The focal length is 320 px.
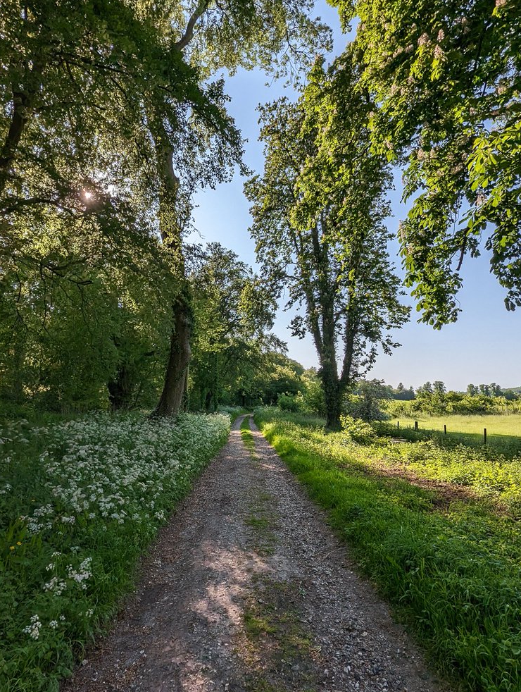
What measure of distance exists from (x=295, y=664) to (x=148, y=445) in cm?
632

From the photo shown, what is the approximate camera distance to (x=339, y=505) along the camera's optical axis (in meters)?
7.30

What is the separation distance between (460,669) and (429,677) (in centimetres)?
31

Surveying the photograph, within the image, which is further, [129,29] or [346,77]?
[346,77]

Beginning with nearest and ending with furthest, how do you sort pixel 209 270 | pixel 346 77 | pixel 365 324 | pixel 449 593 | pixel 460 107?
pixel 449 593, pixel 460 107, pixel 346 77, pixel 209 270, pixel 365 324

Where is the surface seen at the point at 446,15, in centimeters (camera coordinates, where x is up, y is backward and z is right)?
(485, -450, 271)

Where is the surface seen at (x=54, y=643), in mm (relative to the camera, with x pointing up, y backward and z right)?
(-2826, -3136, -1985)

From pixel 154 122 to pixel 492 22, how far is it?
580 cm

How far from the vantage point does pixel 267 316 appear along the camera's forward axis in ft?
64.7

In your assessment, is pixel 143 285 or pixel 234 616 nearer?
pixel 234 616

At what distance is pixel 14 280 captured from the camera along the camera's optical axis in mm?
9178

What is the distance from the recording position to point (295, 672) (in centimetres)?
341

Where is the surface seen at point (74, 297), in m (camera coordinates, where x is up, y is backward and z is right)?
(1.65, -10.09, -6.15)

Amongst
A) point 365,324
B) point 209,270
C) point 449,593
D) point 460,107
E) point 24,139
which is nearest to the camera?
point 449,593

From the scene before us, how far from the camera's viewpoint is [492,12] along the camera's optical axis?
4.18m

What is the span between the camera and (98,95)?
223 inches

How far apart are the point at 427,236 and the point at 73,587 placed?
798 centimetres

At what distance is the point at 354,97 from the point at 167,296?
6378 millimetres

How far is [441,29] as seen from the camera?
447cm

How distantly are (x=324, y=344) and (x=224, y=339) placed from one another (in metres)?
11.4

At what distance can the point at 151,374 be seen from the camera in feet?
68.3

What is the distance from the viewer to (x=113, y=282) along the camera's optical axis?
8955 mm

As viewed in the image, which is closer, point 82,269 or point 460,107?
point 460,107
